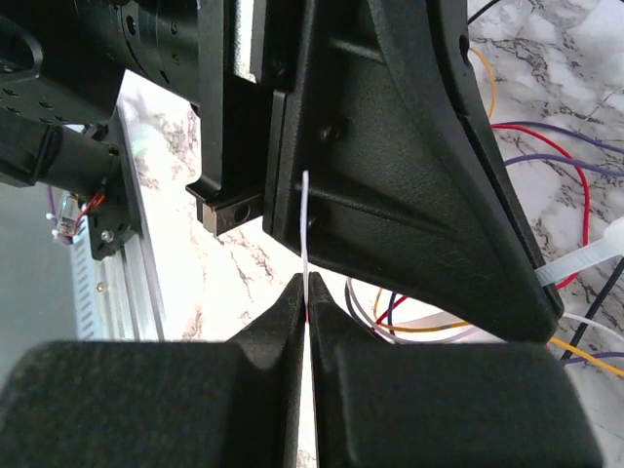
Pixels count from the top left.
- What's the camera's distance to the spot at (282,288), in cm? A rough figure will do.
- 26 cm or so.
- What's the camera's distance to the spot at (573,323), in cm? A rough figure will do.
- 17 cm or so.
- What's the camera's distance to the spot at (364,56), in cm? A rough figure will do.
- 9 cm or so.
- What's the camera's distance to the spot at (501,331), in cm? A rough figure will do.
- 10 cm or so.
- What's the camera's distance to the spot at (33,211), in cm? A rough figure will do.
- 51 cm or so.
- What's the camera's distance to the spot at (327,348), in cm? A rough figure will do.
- 7 cm or so.
